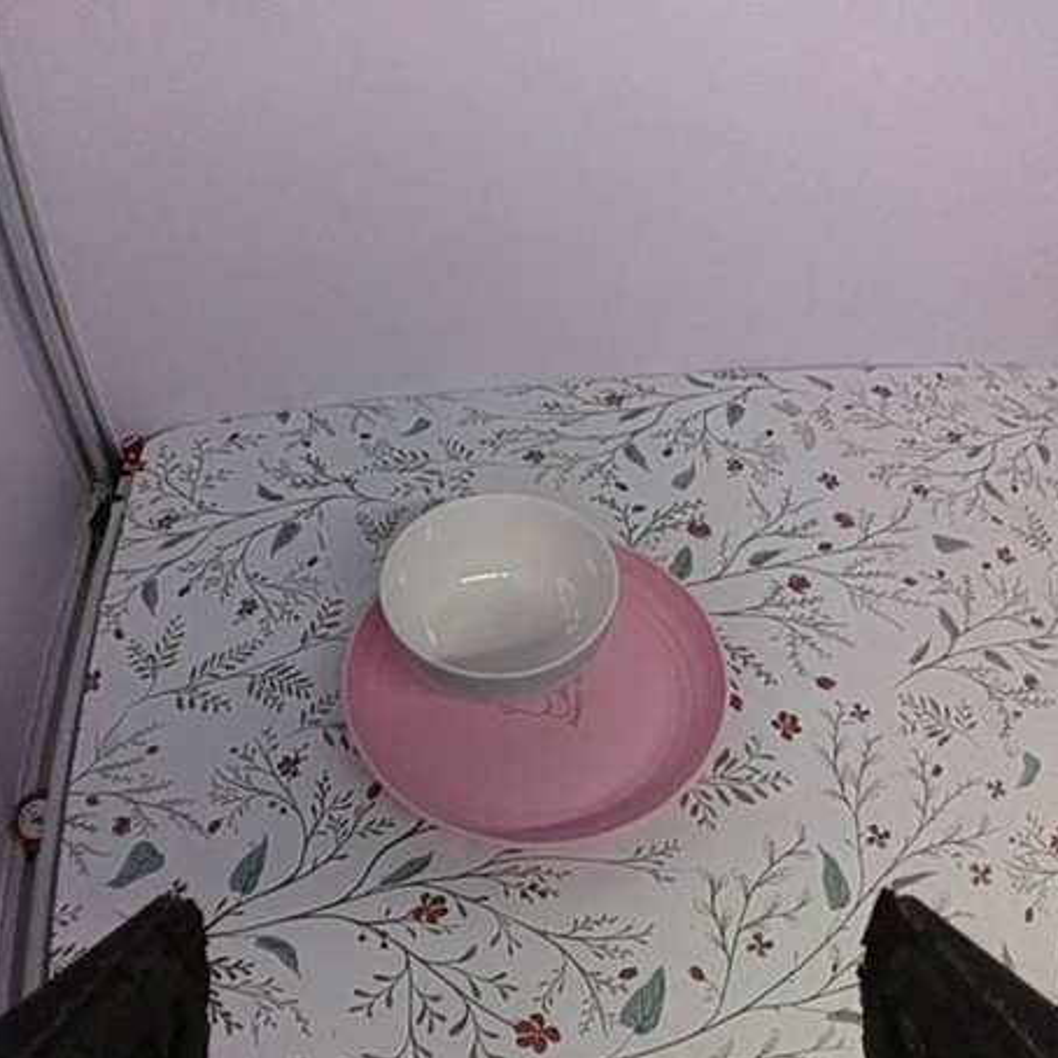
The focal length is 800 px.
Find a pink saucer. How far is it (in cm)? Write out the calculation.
Position in the image: (574, 763)
Endpoints: (360, 749), (724, 665)
Size in pixels = sqrt((724 - 360)^2 + (749 - 665)^2) = 374 px
Actual size: about 19.1 cm
Depth = focal length * actual size / size in pixels = 800 * 19.1 / 374 = 40.9 cm
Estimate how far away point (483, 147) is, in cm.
46.8
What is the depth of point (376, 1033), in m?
0.296
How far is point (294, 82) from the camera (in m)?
0.412
